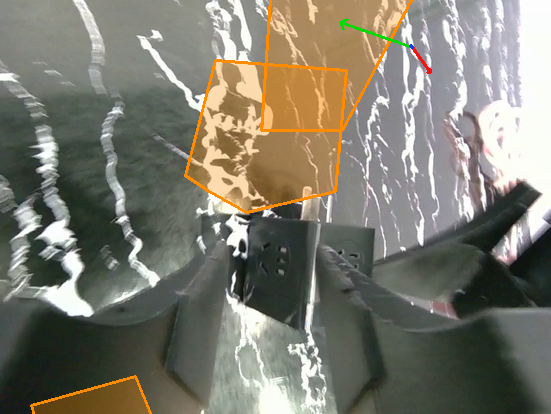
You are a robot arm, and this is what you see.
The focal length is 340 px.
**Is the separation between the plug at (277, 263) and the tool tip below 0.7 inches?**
nope

